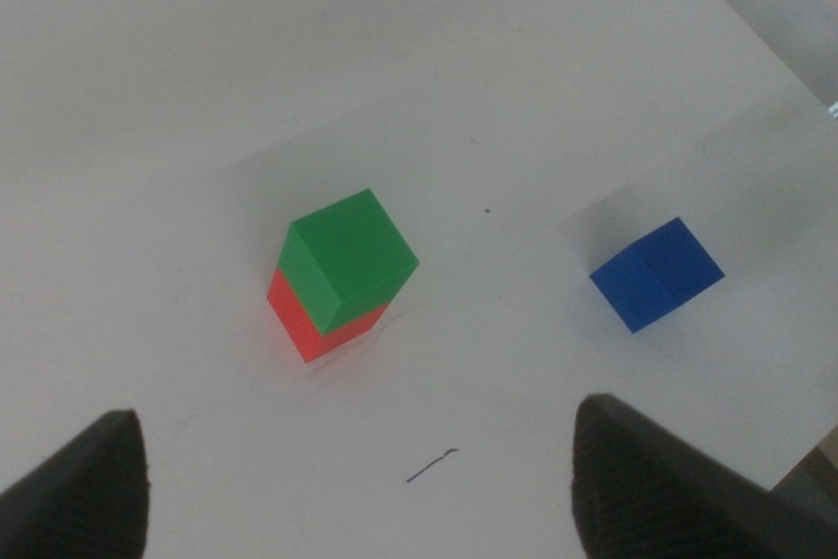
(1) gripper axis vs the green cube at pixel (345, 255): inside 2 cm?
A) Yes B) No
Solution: B
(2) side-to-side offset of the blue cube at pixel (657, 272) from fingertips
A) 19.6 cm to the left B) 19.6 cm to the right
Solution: B
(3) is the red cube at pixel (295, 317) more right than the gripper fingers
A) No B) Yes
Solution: A
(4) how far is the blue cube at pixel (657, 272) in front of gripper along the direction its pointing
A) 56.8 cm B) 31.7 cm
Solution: B
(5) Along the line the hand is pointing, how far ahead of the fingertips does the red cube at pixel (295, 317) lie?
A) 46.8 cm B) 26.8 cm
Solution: B
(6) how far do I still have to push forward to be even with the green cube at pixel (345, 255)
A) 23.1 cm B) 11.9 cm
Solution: A
